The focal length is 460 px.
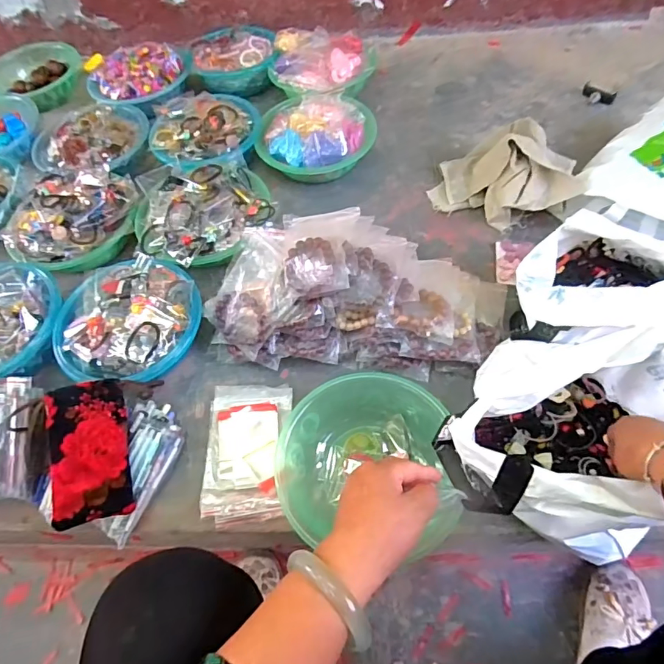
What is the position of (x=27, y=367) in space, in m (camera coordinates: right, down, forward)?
(-0.491, 0.057, 0.735)

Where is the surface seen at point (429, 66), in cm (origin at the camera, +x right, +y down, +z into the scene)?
(23.4, -64.1, 110.2)

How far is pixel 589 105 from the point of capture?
3.386ft

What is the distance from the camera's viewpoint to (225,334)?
0.704 m

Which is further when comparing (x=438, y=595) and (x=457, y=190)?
(x=457, y=190)

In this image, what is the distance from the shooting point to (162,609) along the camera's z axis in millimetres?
324

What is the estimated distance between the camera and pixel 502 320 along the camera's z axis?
2.365 ft

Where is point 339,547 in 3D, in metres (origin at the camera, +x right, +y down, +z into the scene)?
(0.005, 0.149, 0.316)

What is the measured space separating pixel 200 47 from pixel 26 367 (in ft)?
2.691

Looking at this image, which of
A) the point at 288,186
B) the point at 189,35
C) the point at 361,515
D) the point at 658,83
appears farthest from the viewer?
the point at 189,35

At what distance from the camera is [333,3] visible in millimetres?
1141

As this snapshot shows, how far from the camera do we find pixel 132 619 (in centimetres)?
31.7

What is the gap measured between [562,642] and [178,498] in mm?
596

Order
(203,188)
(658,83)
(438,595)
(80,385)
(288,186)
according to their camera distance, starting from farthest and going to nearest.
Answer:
(658,83) > (288,186) > (203,188) > (438,595) > (80,385)

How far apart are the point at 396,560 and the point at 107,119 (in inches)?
41.22

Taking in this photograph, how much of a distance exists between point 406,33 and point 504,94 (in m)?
0.351

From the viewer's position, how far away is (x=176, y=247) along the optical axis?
76.9 cm

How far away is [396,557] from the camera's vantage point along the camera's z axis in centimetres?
31.6

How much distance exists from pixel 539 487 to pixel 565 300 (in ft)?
0.976

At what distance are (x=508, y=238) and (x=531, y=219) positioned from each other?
7.0cm

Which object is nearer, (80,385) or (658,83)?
(80,385)

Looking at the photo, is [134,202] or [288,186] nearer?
[134,202]

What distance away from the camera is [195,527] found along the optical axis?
0.613m
